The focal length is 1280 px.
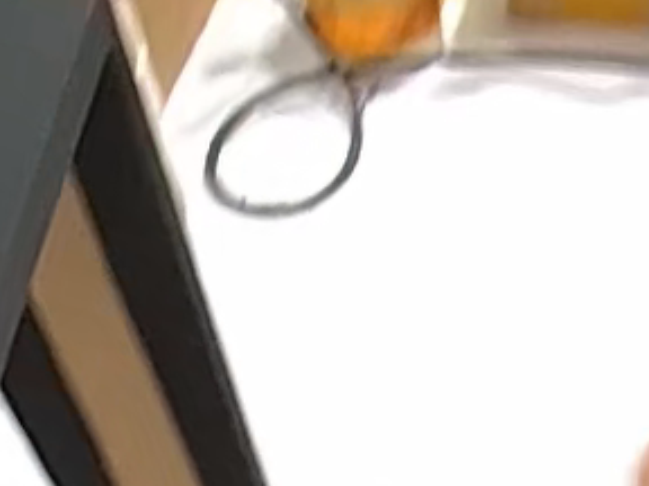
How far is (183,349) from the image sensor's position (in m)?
0.387

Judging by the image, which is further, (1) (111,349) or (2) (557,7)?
(2) (557,7)

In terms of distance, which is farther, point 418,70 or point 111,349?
point 418,70

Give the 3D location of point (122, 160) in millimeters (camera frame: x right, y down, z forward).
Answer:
(-51, -21, 330)

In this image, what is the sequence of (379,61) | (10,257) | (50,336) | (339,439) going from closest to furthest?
(10,257) → (50,336) → (339,439) → (379,61)

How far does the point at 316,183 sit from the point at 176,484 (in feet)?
0.879

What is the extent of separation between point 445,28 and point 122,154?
0.462m

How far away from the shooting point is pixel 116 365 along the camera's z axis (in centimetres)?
41.6

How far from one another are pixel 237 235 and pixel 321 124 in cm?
9.8

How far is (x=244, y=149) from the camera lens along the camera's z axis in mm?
708

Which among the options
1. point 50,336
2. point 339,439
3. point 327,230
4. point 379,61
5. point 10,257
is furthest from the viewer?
point 379,61

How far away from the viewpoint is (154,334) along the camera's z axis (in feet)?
1.248

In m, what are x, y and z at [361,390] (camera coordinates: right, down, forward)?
(0.017, 0.067, 0.582)

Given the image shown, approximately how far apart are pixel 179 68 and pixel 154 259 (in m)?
0.424

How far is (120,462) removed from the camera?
0.433 m

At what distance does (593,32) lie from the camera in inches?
28.46

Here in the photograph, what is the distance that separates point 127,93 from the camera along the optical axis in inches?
12.46

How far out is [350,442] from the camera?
561 mm

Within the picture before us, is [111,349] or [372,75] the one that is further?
[372,75]

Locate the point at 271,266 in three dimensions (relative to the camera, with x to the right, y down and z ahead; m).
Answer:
(-0.026, 0.012, 0.639)

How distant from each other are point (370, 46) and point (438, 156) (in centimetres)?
8.2

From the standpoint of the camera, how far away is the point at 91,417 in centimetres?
41.8
